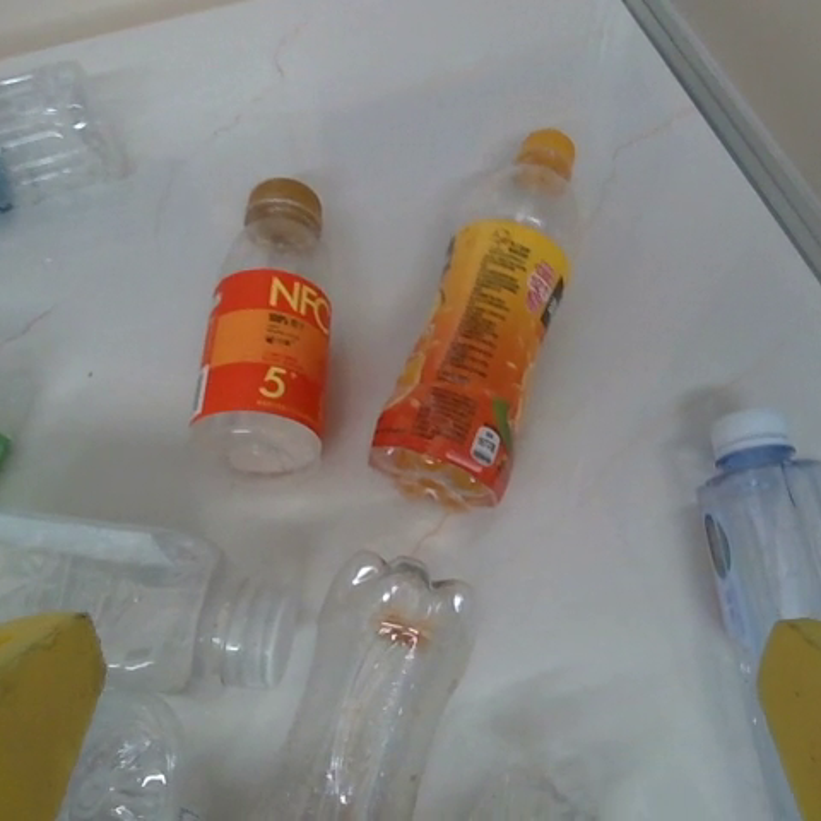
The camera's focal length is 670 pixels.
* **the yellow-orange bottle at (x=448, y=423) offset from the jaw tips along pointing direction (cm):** 17.4
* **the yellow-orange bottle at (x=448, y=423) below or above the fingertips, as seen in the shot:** above
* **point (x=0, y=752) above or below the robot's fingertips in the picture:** below
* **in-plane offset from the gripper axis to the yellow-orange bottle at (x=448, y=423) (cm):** right by 0.8, then down by 5.6
